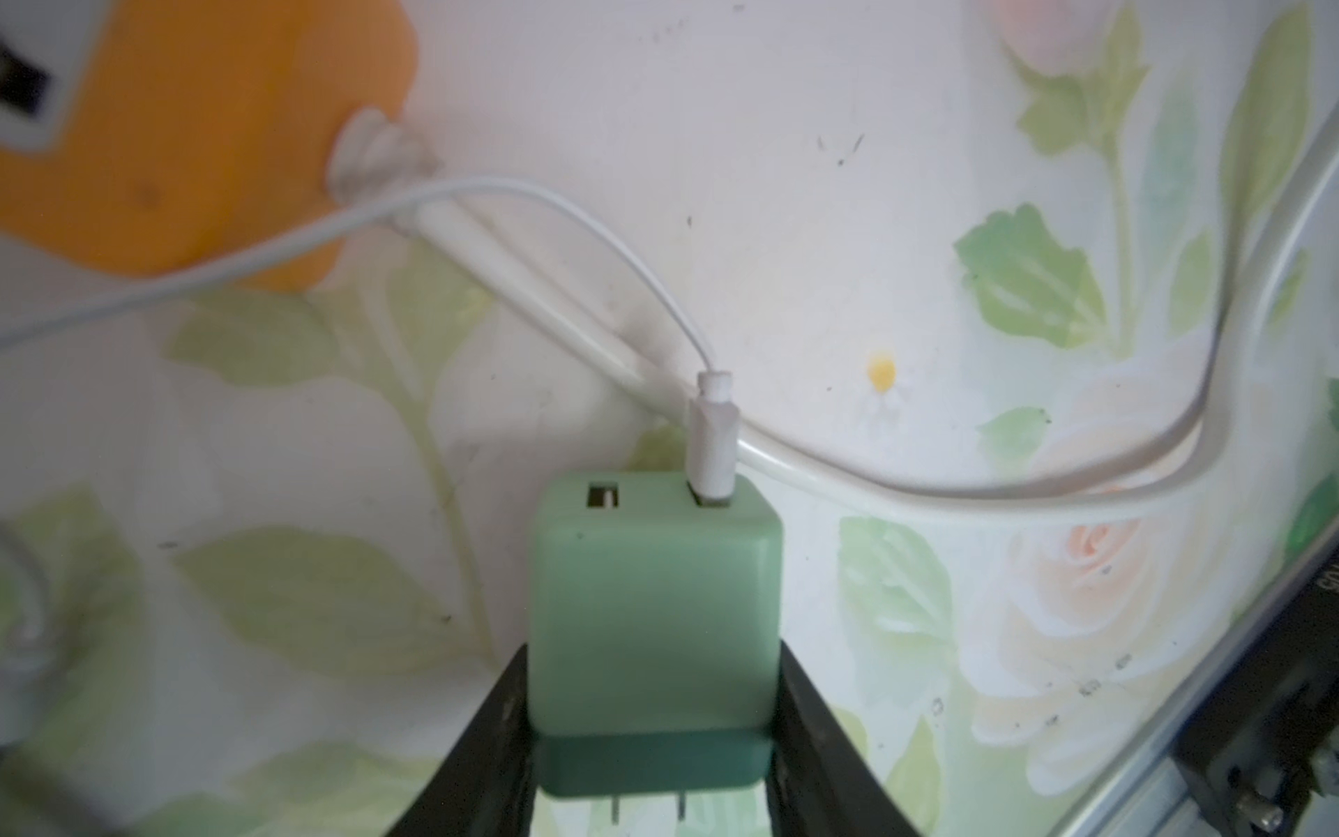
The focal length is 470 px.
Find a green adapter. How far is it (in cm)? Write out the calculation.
Position in the image: (630, 739)
Edges: (529, 632), (779, 637)
Apparent size = √((779 − 529)² + (637 − 632)²) = 250 px
Physical size ≈ 4.1 cm
Depth = focal length × physical size / apparent size = 470 × 4.1 / 250 = 7.7 cm
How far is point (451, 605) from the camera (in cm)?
9.4
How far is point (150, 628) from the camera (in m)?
0.08
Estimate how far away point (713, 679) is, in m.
0.08
